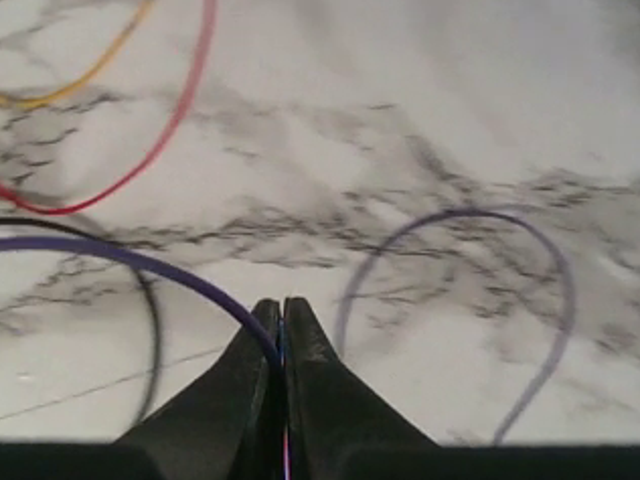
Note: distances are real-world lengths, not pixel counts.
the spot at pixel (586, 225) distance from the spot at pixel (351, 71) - 110mm
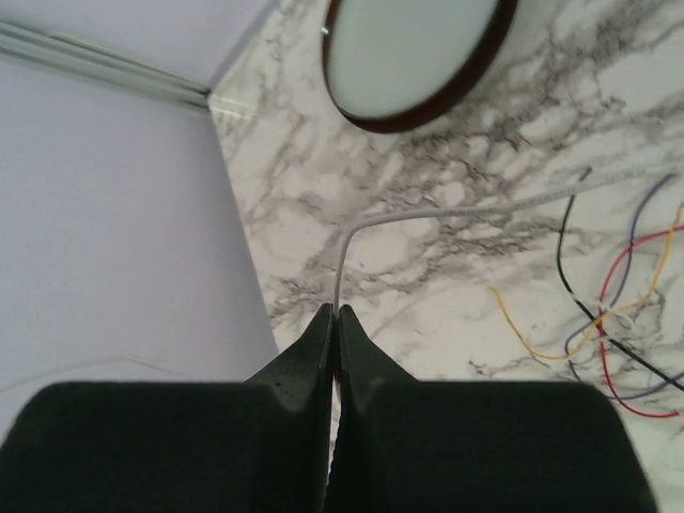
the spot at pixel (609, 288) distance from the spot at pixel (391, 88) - 241mm
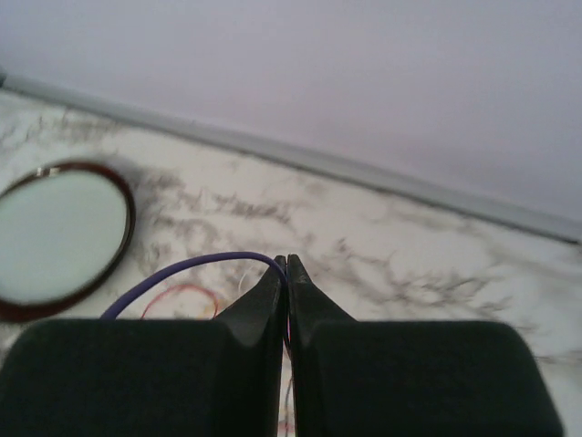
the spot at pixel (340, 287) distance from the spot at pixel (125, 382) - 343mm
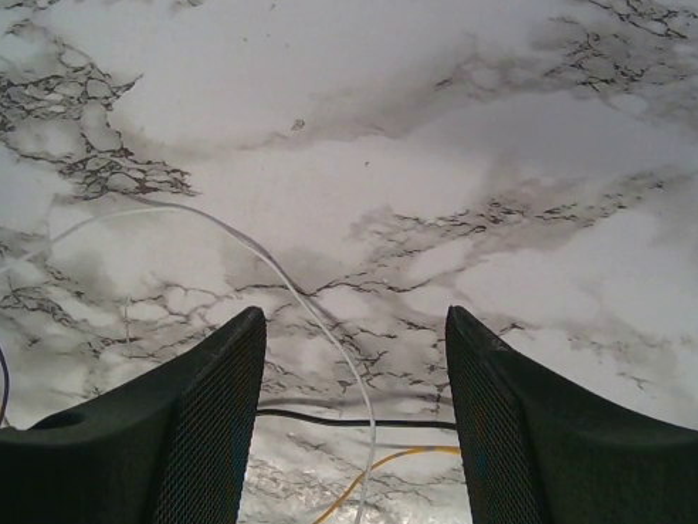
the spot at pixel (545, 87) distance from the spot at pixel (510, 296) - 82mm
